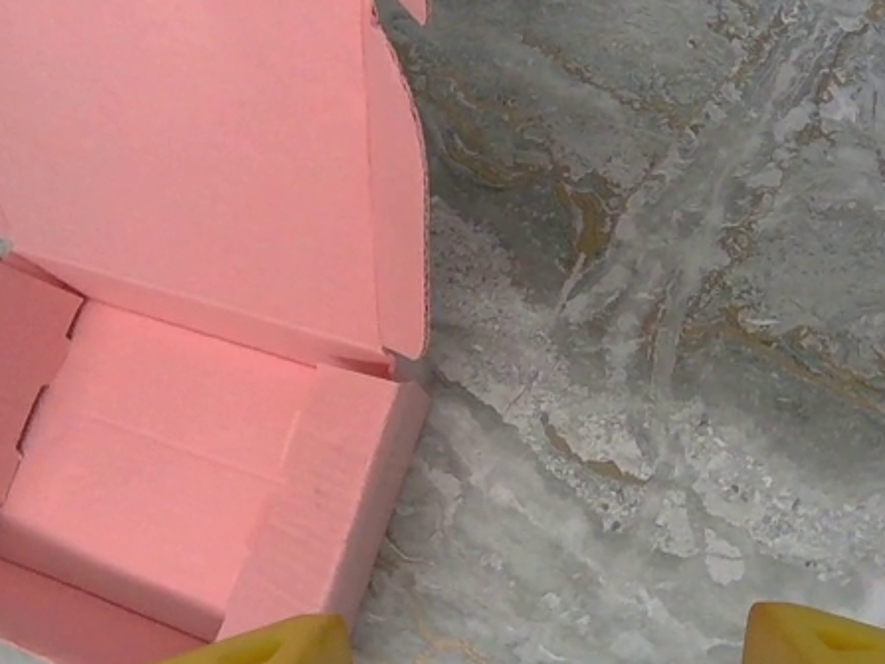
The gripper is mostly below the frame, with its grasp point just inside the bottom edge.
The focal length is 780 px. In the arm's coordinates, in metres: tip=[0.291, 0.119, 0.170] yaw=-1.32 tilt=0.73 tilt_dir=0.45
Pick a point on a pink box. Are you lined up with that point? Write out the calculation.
Pink box: pixel (165, 431)
Going straight down, the gripper lands at: (636, 596)
Gap right in the picture: about -0.166 m
Gap up in the picture: about 0.059 m
Picture right, in the arm's axes = (cos(yaw), sin(yaw)) = (cos(-1.32), sin(-1.32)) = (0.248, -0.969)
Picture up, in the arm's axes = (-sin(yaw), cos(yaw)) = (0.969, 0.248)
Move = gap right * picture right + gap up * picture up = -0.166 * (0.248, -0.969) + 0.059 * (0.969, 0.248) = (0.016, 0.175) m
Goal = tip + move = (0.291, 0.119) + (0.016, 0.175) = (0.307, 0.294) m
Length of the move = sqrt(0.016^2 + 0.175^2) = 0.176 m
Lined up (within 0.02 m)? 0.176 >= 0.02, so no
